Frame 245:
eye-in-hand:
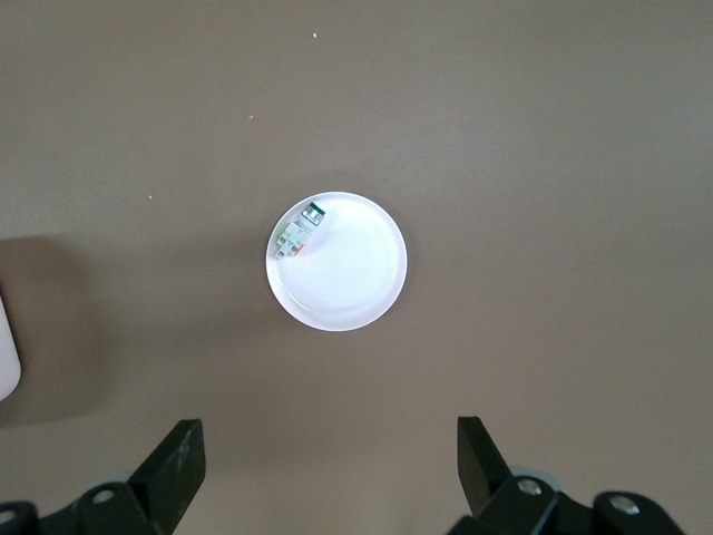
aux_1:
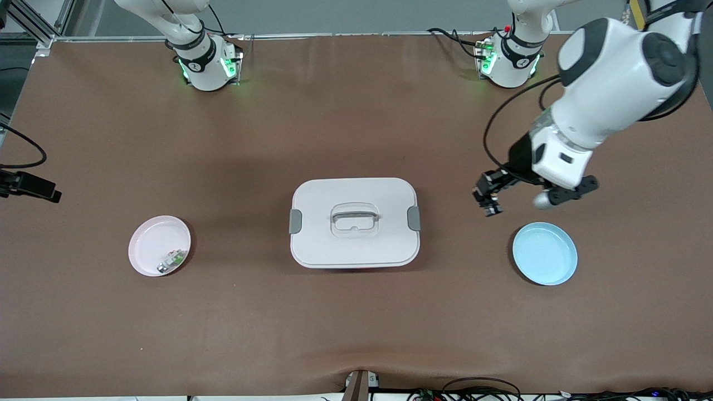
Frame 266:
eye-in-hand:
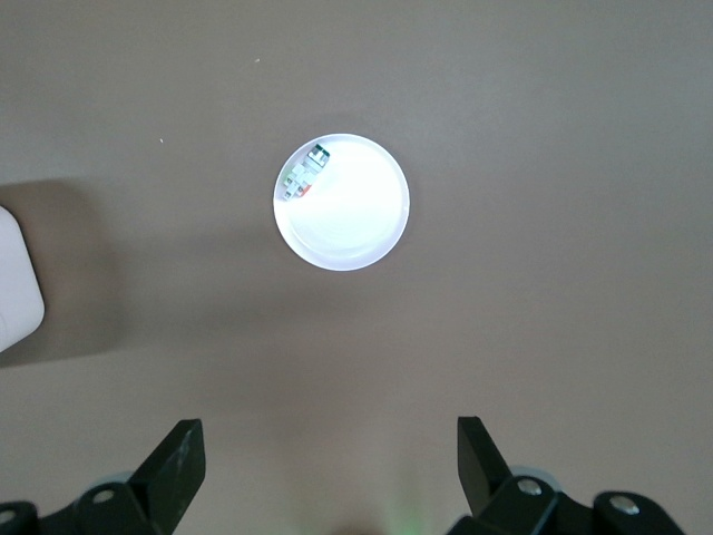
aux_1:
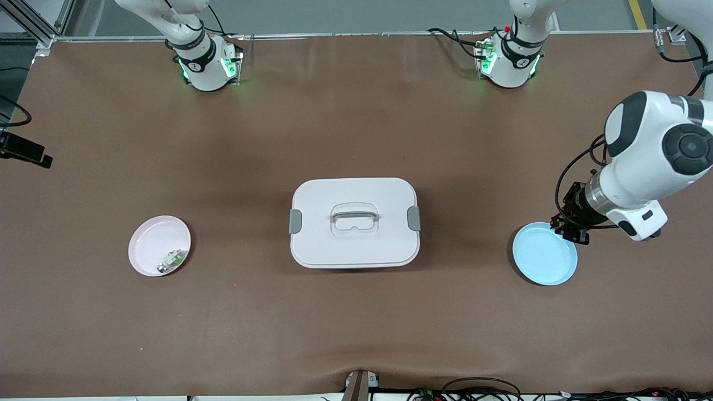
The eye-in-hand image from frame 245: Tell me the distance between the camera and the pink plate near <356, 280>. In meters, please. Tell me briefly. Maybe 0.59 m.
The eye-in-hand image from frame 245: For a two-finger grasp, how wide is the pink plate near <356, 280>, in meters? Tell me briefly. Looks like 0.19 m.
